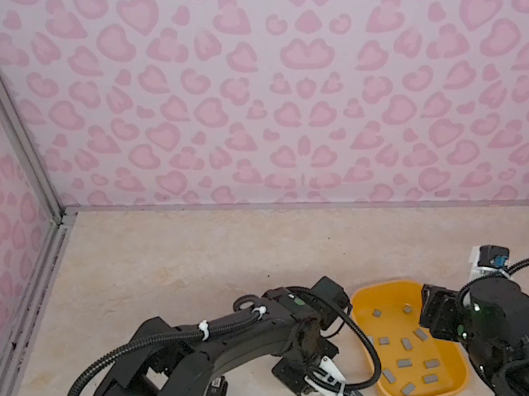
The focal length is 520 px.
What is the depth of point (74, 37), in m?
0.949
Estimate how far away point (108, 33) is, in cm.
94.9
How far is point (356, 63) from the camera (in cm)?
100.0
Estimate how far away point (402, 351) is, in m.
0.991
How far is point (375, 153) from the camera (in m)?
1.158
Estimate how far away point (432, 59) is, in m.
0.996
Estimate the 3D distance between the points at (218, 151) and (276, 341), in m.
0.604
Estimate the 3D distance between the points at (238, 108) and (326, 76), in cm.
19.0
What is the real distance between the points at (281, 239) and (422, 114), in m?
0.403
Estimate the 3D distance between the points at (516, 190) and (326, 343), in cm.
69.8
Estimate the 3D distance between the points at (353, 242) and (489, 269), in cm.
49.1
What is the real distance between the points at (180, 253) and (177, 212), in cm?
12.5
